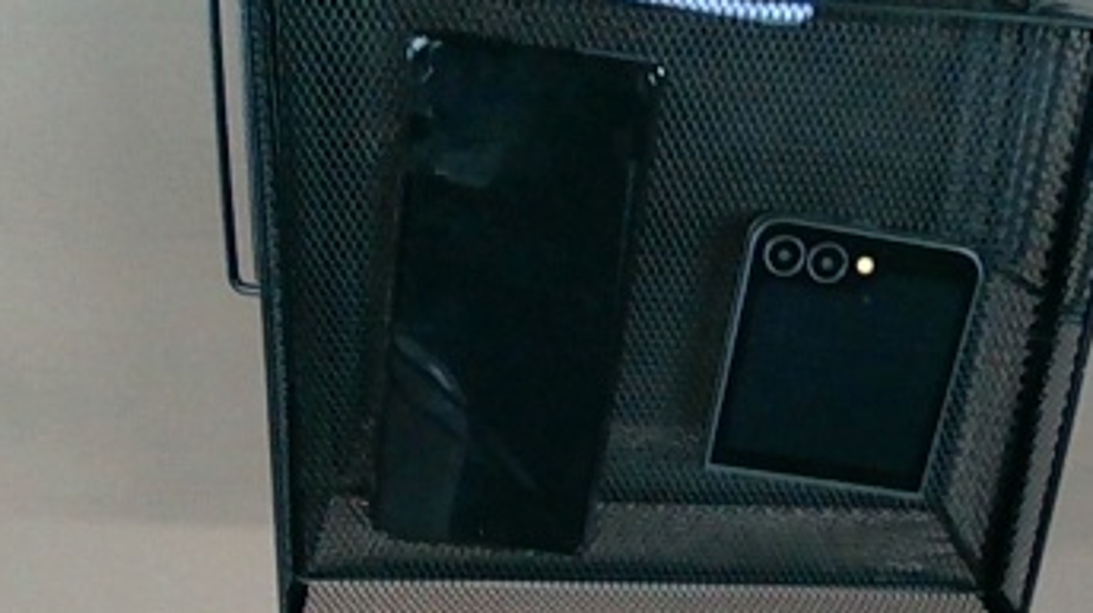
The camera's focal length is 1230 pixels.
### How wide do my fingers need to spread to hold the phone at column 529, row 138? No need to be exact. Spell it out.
Seven centimetres.

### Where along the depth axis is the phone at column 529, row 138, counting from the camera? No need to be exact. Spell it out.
Thirty-four centimetres.

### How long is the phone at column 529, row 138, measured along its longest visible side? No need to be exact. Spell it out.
Fifteen centimetres.

